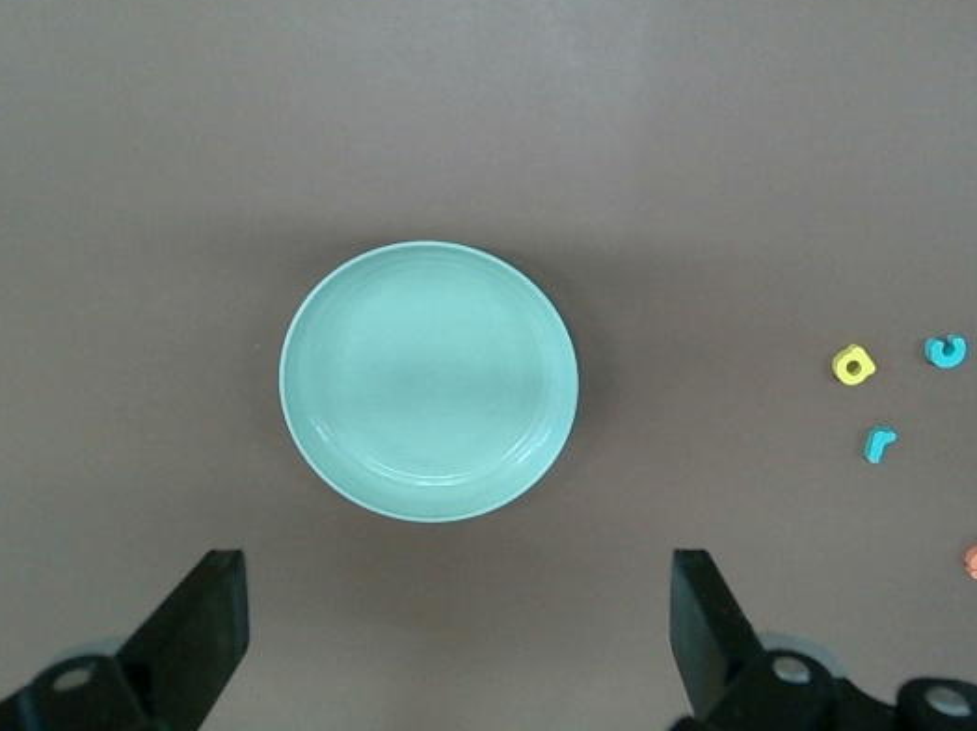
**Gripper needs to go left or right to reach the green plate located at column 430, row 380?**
Left

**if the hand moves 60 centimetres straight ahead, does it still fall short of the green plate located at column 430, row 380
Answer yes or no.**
No

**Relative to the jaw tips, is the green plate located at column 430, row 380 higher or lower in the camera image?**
Higher

